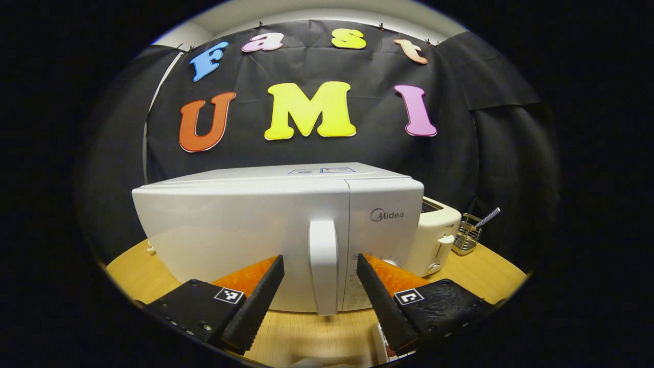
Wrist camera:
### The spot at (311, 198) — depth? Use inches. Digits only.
5.0

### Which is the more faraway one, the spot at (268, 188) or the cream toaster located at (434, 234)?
cream toaster located at (434, 234)

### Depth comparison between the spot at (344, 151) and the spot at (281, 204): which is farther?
spot at (344, 151)

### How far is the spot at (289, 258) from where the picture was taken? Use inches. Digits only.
5.5

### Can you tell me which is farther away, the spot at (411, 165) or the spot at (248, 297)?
spot at (411, 165)

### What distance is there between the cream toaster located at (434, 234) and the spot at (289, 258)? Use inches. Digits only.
8.9

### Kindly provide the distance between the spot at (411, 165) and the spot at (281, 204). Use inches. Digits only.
24.4

